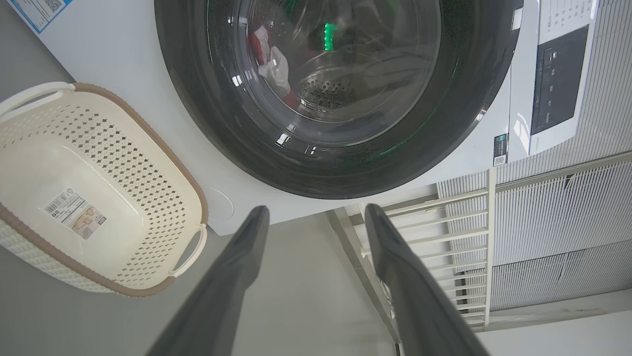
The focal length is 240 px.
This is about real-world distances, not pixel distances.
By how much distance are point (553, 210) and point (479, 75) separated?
2.181m

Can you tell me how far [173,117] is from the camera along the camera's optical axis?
44.6cm

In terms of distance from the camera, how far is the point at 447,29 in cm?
31.6

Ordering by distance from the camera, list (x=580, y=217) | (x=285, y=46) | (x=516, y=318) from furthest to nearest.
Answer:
(x=516, y=318), (x=580, y=217), (x=285, y=46)

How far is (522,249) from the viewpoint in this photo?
209.3 cm

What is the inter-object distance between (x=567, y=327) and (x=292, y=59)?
386.0cm

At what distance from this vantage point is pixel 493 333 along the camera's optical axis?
8.952 feet

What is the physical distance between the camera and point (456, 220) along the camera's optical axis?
1.815 meters

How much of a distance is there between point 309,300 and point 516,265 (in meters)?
2.249

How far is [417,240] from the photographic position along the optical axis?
199.1 centimetres

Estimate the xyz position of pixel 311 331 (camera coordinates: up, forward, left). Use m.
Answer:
(-0.617, 1.058, 0.027)

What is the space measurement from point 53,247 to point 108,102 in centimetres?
23.4

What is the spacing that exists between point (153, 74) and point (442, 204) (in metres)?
1.842

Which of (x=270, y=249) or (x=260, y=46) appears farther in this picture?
(x=270, y=249)

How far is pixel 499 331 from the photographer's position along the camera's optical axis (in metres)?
2.726

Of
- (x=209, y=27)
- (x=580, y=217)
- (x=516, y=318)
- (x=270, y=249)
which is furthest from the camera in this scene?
(x=516, y=318)

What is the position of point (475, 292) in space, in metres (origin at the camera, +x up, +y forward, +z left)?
(-1.031, 2.433, -1.621)

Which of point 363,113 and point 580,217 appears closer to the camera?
point 363,113

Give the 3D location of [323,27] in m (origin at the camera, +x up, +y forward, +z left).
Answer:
(0.280, 0.401, -0.009)

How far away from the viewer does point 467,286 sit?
2.354 metres

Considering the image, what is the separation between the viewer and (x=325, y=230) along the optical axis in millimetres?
1600

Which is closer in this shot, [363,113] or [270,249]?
[363,113]

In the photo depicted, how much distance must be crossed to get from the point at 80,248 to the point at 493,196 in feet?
6.457
